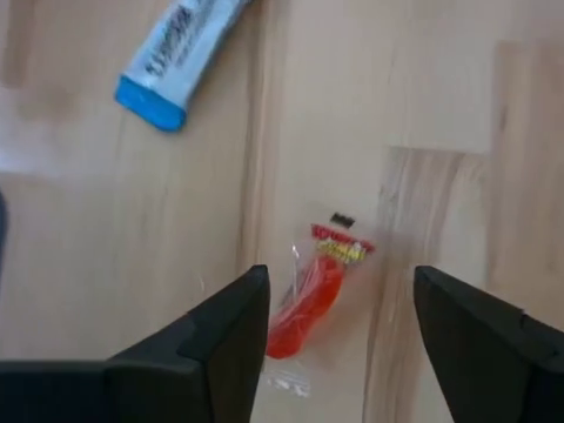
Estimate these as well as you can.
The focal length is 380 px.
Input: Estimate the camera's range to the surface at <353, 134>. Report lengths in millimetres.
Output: Somewhere near 156 mm.
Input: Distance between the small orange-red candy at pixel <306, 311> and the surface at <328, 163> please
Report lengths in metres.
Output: Estimated: 0.061 m.
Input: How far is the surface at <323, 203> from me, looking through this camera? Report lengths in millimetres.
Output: Somewhere near 156 mm.
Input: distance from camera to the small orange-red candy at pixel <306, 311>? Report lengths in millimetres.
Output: Estimated at 152 mm.
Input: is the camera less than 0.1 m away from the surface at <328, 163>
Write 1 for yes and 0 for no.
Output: 0
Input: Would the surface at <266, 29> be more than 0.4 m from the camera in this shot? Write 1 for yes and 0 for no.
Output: 0
